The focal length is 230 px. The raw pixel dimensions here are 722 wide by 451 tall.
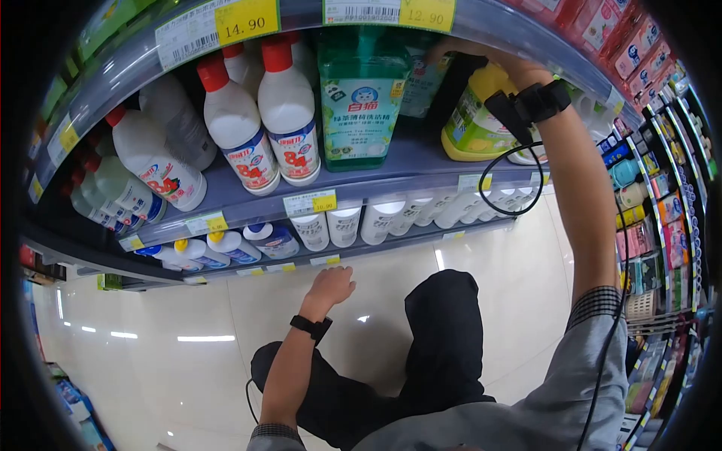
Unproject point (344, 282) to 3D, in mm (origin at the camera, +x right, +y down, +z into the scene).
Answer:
(-60, 103, 475)

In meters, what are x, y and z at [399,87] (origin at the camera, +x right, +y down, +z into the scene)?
(0.028, -0.153, 0.207)

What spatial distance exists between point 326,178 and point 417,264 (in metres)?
0.576

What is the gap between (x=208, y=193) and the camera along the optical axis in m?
0.322

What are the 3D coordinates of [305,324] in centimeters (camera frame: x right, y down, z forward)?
(-12.2, 16.5, 38.4)

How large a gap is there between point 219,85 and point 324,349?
0.754m

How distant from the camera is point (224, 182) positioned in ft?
1.070

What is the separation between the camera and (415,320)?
479mm

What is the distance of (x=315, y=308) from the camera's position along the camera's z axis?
395mm

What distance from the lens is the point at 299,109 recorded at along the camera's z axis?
0.669 ft

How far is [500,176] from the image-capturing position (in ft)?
1.476

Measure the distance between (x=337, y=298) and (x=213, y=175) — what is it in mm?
328

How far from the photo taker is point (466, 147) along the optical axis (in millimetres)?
346

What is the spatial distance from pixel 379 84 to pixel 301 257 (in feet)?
1.647

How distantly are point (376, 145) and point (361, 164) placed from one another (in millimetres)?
58

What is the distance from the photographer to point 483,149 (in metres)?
0.343

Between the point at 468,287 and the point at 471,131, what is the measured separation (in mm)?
336

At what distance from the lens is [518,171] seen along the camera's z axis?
1.469 ft
